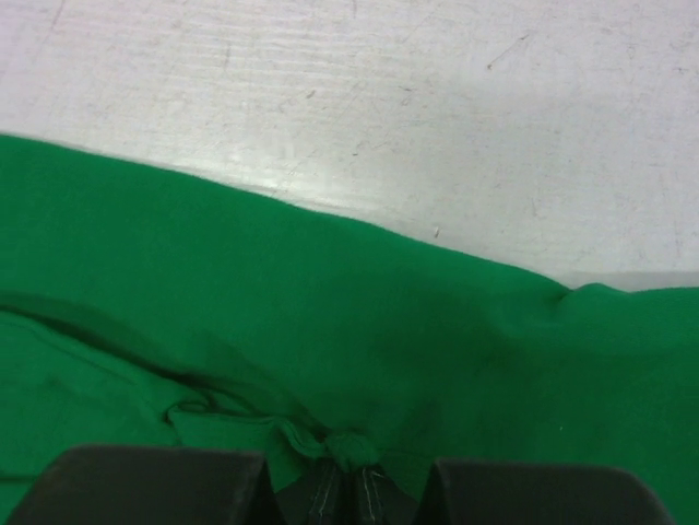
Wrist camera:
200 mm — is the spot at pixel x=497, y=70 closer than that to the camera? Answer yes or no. yes
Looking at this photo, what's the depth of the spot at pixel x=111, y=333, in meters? 0.137 m
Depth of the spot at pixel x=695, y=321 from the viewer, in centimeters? 14.1 cm
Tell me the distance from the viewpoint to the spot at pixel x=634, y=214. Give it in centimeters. 15.3 cm
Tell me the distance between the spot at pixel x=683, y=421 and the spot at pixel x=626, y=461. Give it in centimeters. 2.3 cm
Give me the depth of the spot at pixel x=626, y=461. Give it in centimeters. 14.1 cm
